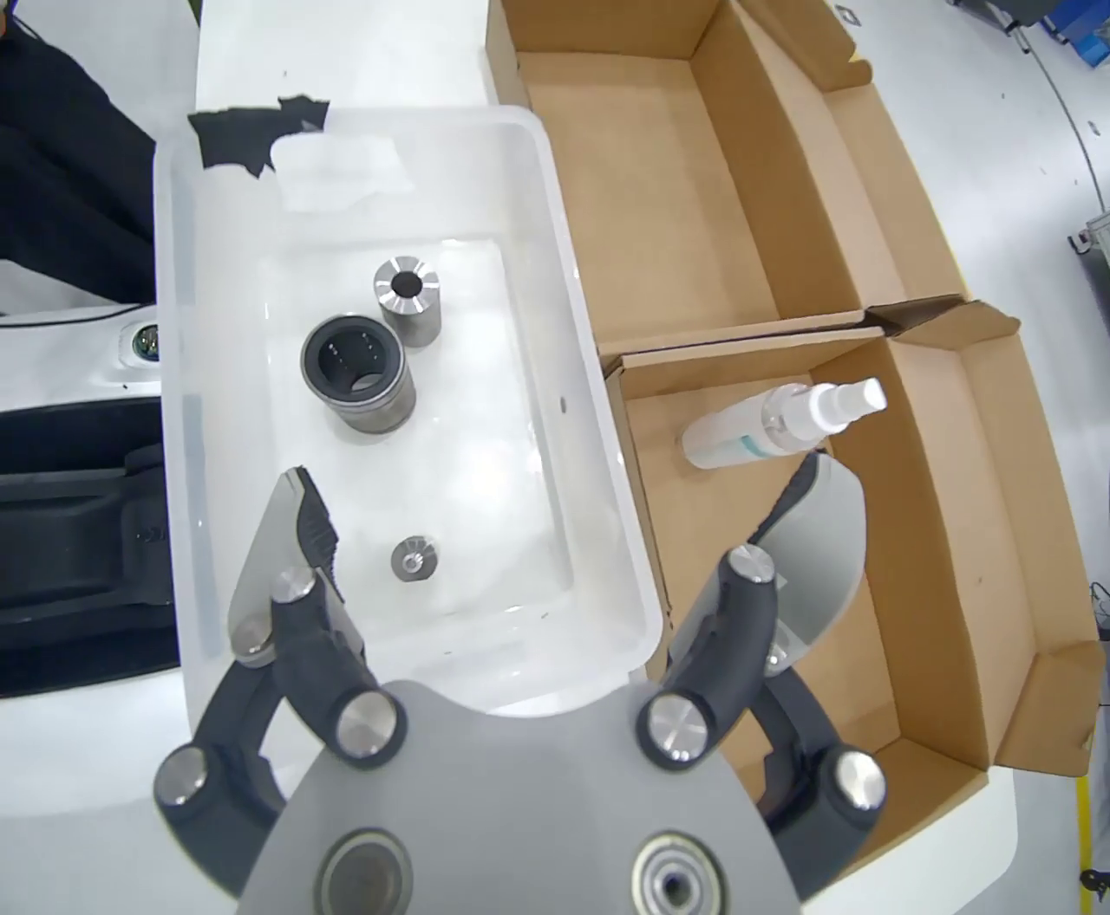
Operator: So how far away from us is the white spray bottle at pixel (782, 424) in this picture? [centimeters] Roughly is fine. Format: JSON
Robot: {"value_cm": 22}
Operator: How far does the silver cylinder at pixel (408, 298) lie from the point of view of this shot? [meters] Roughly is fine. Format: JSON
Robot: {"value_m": 0.24}
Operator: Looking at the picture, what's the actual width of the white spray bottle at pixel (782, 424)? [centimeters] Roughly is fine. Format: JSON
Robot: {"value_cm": 4}
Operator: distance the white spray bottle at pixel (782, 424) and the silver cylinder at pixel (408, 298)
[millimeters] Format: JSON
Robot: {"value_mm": 222}
